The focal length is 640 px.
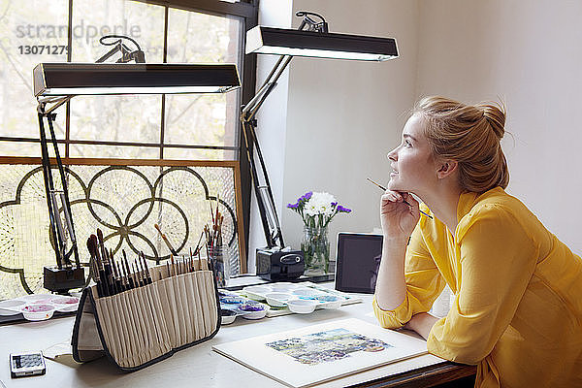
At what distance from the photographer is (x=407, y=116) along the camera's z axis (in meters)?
2.51

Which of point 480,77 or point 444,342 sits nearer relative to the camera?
point 444,342

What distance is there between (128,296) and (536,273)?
2.77ft

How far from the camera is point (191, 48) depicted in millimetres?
2145

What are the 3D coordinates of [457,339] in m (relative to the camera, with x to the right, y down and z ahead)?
(0.34, 0.30, 1.31)

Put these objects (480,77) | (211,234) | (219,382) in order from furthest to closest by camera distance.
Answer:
(480,77) > (211,234) > (219,382)

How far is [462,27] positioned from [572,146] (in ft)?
2.02

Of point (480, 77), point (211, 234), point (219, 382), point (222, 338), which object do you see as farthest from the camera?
point (480, 77)

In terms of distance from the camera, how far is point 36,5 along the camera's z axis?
186 cm

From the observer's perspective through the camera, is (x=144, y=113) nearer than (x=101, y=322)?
No

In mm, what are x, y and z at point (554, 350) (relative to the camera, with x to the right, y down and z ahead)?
(570, 339, 1391)

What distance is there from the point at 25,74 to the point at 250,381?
1192 millimetres

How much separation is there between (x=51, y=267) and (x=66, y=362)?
536 mm

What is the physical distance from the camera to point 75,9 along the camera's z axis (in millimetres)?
1923

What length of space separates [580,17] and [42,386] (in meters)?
1.82

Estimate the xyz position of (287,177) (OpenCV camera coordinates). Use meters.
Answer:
(-0.01, -0.06, 2.23)

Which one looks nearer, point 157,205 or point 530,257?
point 530,257

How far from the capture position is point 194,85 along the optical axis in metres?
1.39

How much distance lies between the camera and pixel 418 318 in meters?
1.52

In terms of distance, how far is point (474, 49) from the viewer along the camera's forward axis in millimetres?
2299

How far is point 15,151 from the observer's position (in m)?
1.86

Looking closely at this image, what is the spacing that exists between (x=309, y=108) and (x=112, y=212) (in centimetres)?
76

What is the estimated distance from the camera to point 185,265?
1.38 metres
